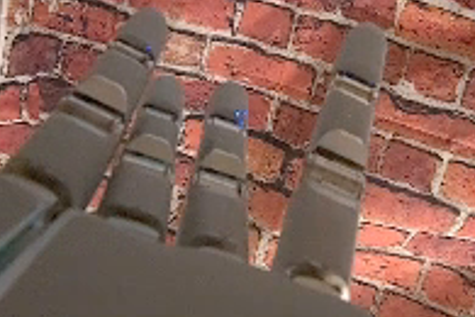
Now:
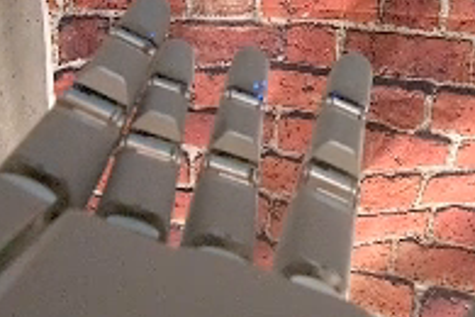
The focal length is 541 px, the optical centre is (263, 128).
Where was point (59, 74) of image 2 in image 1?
[4, 85]
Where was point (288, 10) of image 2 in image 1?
[231, 72]
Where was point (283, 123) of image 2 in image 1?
hidden
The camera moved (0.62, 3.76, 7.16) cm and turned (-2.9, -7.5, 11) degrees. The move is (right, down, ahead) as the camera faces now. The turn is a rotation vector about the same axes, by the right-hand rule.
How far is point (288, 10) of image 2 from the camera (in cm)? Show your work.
Same point in image 1: (231, 72)
Lens distortion: small, but non-square pixels can throw off triangulation
Estimated depth ≈ 85.3 cm
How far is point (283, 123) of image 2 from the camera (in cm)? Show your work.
Same point in image 1: hidden, so can't triangulate
Estimated depth ≈ 90.6 cm
